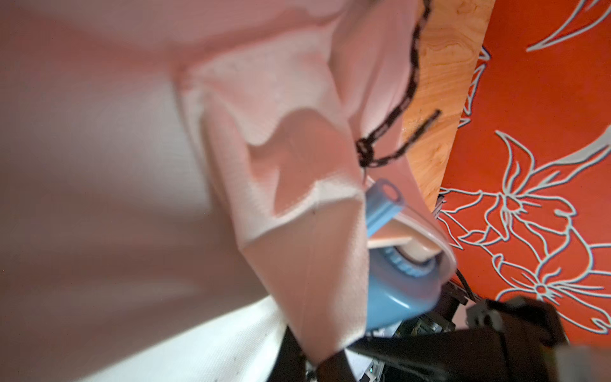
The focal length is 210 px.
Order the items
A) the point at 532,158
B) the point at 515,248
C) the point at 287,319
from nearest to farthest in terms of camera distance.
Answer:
the point at 287,319 → the point at 532,158 → the point at 515,248

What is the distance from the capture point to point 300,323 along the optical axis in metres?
0.076

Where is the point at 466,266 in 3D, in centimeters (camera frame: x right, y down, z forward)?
(50.2, 24.4, 68.4)

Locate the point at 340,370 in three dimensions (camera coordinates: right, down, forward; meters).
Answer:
(0.009, 0.048, 0.059)

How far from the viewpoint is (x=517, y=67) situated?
466 millimetres

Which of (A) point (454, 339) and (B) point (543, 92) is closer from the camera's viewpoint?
(A) point (454, 339)

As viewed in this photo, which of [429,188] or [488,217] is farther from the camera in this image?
[488,217]

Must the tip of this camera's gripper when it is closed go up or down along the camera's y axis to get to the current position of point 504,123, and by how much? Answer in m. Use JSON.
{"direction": "up", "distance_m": 0.189}

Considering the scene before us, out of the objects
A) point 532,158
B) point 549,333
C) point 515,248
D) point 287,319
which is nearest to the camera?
point 287,319

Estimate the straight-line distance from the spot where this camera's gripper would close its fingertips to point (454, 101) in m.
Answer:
0.487

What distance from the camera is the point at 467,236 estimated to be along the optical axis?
0.650 meters

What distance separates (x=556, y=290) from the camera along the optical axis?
533mm

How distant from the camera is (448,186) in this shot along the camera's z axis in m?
0.646

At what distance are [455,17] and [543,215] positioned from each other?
19.48 inches

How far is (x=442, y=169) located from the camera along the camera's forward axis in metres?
0.531

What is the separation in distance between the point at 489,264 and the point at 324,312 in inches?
30.77

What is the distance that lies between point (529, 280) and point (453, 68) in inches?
22.85

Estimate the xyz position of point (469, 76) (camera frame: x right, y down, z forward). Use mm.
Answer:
(332, -209, 442)

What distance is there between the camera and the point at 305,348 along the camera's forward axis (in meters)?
0.067

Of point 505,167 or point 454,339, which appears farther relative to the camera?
point 505,167

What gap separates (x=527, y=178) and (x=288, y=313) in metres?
0.683

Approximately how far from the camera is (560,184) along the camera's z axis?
0.471m

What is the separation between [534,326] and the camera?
0.437 feet

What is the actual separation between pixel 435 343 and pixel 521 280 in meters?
0.688

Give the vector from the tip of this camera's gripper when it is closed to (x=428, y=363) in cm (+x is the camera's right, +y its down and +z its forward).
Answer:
(7.4, 5.2, 3.6)

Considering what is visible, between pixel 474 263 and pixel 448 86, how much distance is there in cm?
54.9
